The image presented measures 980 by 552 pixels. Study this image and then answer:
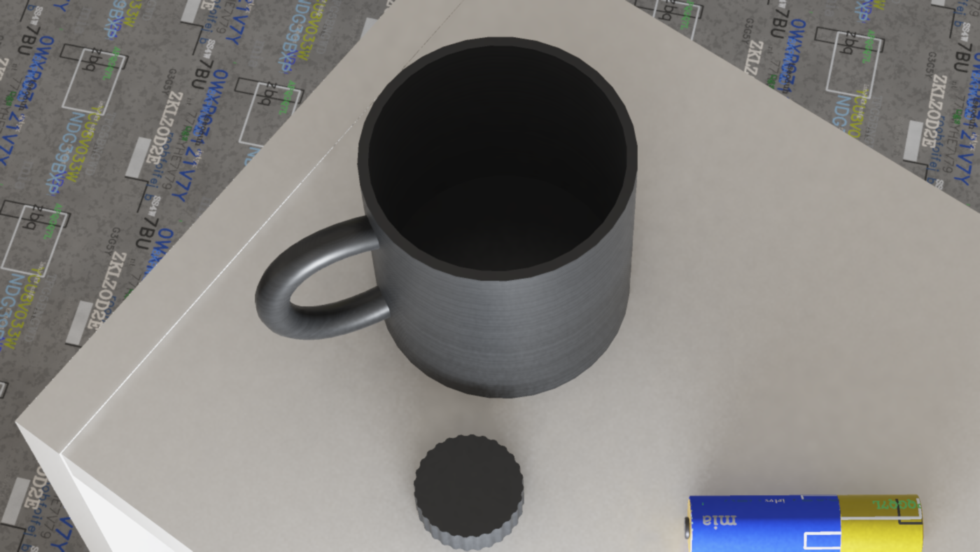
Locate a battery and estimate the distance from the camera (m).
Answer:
(804,523), 0.612 m

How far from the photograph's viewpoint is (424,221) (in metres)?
0.674

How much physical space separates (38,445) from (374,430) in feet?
0.337

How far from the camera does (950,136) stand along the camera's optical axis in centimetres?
229.6

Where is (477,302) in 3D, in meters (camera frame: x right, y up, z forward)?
(-0.004, -0.007, 0.593)

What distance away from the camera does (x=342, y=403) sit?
2.137 feet

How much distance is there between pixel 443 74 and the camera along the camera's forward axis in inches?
24.41

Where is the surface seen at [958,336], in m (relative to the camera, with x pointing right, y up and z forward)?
(0.141, -0.018, 0.656)

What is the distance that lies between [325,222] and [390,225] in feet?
0.307

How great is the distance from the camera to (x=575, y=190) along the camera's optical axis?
2.206 ft

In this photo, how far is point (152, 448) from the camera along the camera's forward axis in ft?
2.122

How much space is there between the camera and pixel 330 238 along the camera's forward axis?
59.7cm

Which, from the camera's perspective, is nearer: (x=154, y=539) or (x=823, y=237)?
(x=823, y=237)

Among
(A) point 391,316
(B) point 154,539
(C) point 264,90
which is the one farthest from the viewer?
(C) point 264,90

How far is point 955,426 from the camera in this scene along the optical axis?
643mm

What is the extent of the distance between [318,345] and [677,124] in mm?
135

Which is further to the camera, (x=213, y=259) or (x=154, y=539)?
(x=154, y=539)

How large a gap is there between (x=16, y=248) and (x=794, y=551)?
5.760ft
